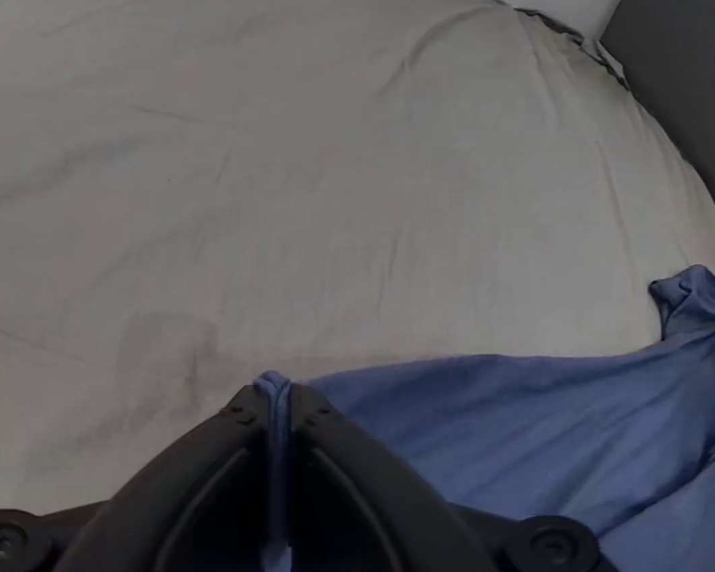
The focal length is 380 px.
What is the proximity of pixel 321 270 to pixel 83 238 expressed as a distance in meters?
0.164

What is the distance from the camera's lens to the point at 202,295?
0.734ft

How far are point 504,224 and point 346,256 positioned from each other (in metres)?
0.173

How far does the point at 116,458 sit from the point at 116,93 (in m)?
0.306

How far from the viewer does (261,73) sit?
347 millimetres

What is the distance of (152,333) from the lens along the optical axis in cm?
20.1

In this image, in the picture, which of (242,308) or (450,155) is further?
(450,155)

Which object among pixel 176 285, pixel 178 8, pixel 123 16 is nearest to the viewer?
pixel 176 285

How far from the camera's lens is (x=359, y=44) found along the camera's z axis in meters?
0.446

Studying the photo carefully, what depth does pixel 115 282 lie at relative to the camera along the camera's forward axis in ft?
0.670

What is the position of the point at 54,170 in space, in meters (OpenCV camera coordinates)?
(-0.225, -0.081, 0.217)

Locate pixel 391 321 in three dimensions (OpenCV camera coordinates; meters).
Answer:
(0.023, 0.024, 0.263)

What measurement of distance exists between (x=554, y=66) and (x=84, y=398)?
969mm

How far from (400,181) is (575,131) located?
1.342 feet

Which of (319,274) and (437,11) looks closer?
(319,274)

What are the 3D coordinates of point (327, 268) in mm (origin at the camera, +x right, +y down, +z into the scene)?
(-21, -12, 264)

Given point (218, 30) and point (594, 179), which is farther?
point (594, 179)

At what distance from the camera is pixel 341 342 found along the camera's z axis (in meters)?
0.243

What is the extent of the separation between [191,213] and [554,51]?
98.8 centimetres

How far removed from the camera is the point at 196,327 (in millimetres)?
213

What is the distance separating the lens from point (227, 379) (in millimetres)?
207

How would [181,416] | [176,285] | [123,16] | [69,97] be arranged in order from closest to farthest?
[181,416]
[176,285]
[69,97]
[123,16]

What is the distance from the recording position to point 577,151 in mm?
502
